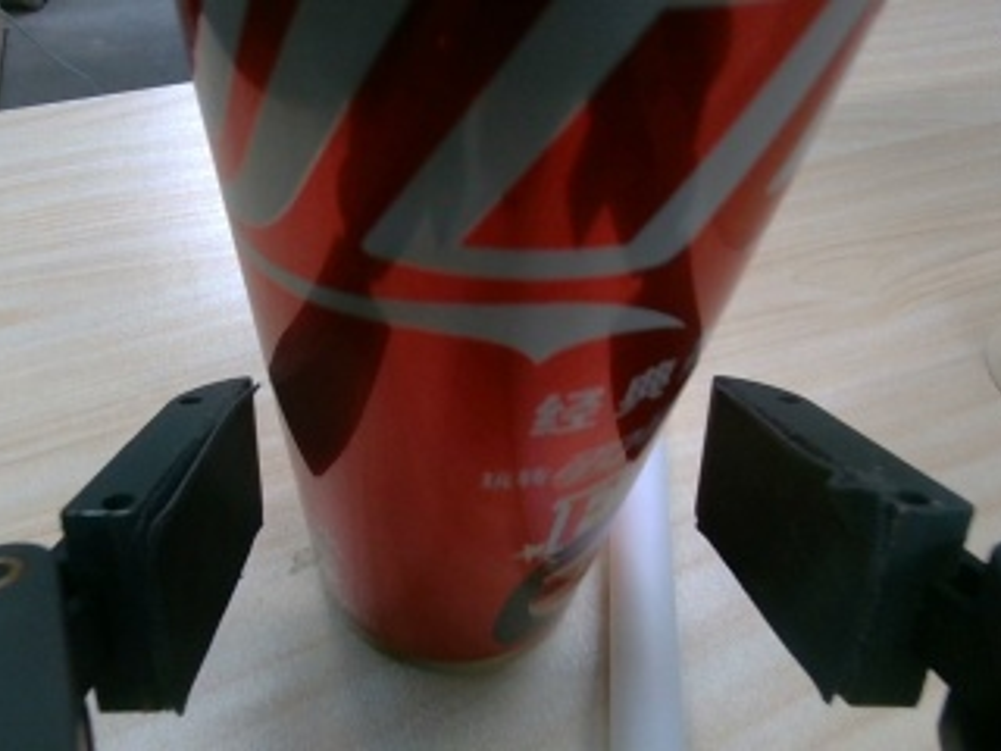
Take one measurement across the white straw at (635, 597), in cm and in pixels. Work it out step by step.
Actual size ≈ 1.4 cm
Opposite edges: (606, 598), (675, 596)
Size in the image = sqrt((675 - 606)^2 + (598 - 596)^2) = 69 px
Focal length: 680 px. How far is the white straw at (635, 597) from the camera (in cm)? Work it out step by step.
Distance from the camera = focal length * actual size / size in the image = 680 * 1.4 / 69 = 13.8 cm
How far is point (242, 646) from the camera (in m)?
0.129
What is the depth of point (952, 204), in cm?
22.1
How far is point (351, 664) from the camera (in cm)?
12.7
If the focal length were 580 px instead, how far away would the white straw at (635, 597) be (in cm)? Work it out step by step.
Distance from the camera = focal length * actual size / size in the image = 580 * 1.4 / 69 = 11.8 cm
